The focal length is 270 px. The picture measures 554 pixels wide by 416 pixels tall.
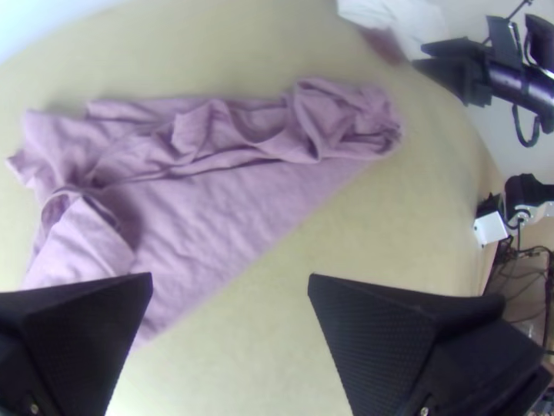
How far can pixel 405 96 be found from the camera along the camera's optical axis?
419mm

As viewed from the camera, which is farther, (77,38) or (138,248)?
(77,38)

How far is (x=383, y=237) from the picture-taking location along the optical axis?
296 mm

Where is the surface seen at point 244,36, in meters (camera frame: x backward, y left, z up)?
(-0.330, 0.037, 0.252)

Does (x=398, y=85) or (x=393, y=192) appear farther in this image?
(x=398, y=85)

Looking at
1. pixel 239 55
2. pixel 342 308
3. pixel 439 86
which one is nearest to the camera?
pixel 342 308

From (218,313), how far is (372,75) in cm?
43.4

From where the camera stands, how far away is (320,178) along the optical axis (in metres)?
0.281

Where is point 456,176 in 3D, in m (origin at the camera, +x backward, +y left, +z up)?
(-0.405, -0.335, 0.057)

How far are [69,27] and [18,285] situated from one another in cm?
38.5

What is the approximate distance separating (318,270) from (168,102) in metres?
0.234

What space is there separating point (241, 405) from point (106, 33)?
19.12 inches

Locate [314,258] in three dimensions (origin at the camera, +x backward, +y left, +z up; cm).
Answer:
(-25.7, -3.7, -4.9)

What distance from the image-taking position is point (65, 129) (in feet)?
0.609

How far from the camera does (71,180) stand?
0.181 m

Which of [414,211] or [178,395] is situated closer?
[178,395]

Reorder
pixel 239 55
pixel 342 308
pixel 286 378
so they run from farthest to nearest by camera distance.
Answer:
pixel 239 55, pixel 286 378, pixel 342 308

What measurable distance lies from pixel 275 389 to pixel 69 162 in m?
0.283

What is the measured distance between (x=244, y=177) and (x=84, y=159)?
0.152m

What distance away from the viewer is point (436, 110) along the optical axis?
1.494 feet

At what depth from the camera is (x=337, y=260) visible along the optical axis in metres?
0.265

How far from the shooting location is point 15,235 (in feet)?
0.519

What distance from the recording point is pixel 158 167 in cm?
21.0
